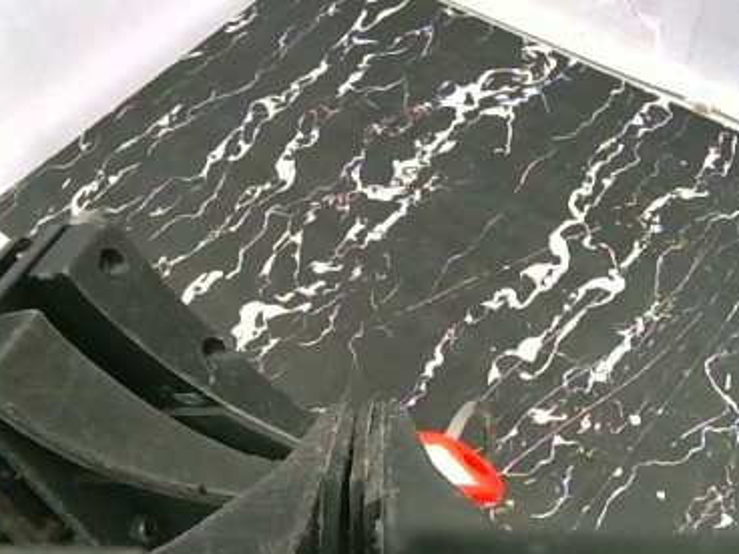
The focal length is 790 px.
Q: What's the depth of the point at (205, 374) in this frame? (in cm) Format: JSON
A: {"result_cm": 19.2}
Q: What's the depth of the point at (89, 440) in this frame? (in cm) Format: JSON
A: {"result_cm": 15.8}
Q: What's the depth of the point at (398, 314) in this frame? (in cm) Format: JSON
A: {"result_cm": 53.5}
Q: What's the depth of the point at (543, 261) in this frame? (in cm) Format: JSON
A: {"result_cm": 54.4}
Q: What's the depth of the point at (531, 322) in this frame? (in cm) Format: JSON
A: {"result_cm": 51.7}
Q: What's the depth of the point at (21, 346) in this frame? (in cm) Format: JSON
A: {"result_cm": 15.7}
